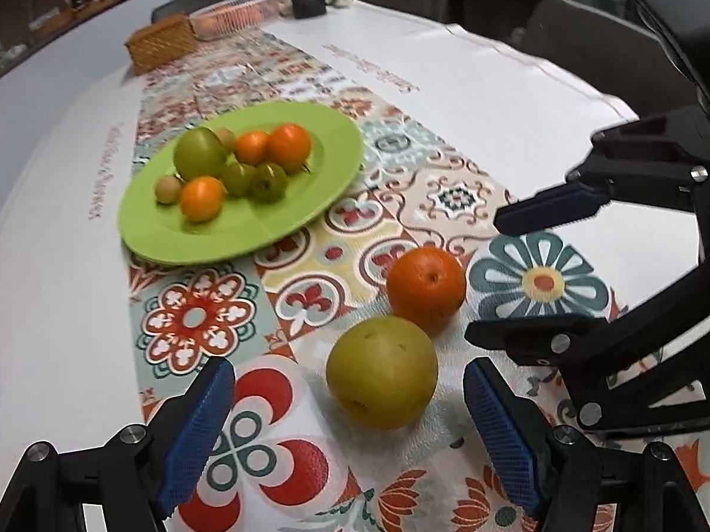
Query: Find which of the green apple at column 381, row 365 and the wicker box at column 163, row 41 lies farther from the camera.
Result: The wicker box.
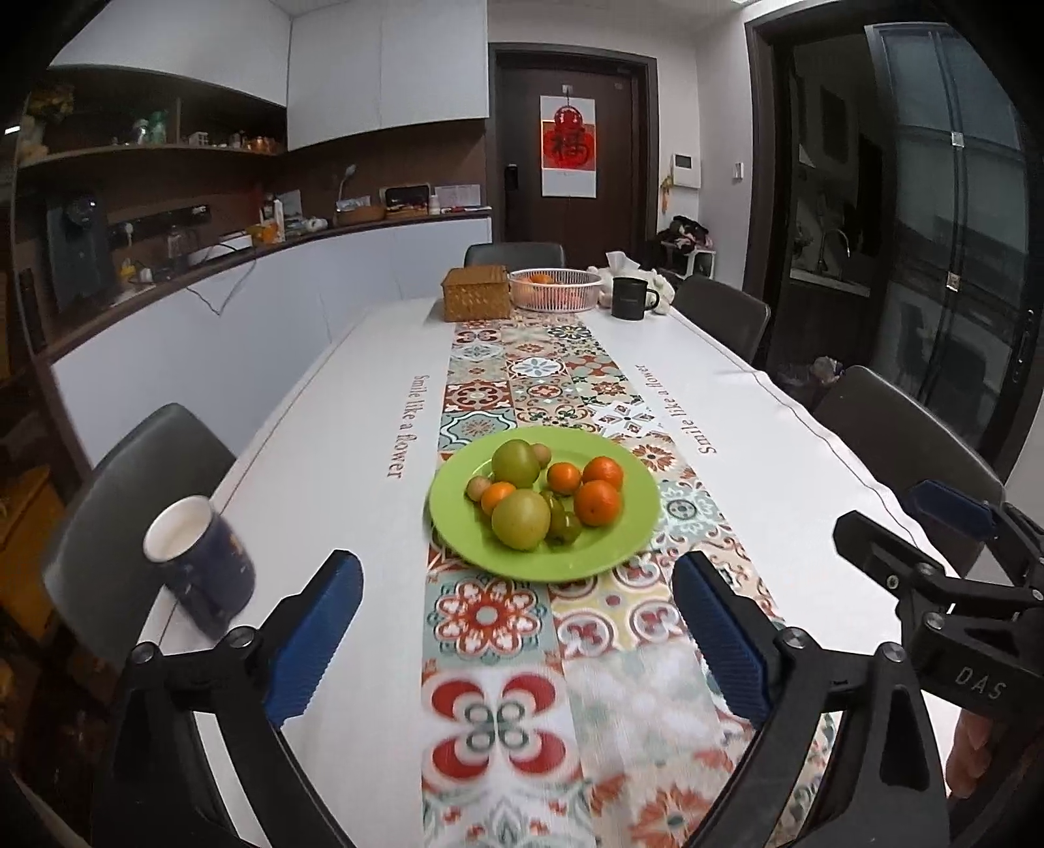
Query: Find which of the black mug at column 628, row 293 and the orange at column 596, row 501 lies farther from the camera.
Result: The black mug.
